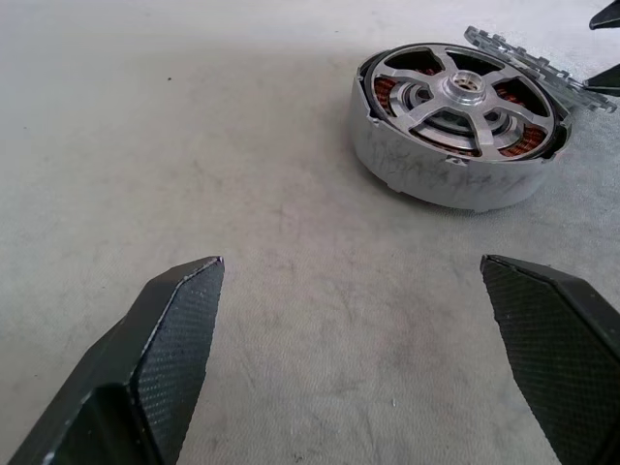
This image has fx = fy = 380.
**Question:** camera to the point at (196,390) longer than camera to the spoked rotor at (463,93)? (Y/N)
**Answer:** N

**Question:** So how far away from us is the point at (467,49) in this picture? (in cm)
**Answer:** ~16.6 cm

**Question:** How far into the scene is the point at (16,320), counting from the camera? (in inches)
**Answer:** ~3.9 in

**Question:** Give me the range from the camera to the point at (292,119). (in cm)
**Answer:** ~16.6 cm

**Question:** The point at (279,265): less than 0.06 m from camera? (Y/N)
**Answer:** N

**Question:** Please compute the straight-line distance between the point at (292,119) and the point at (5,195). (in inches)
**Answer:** ~4.3 in

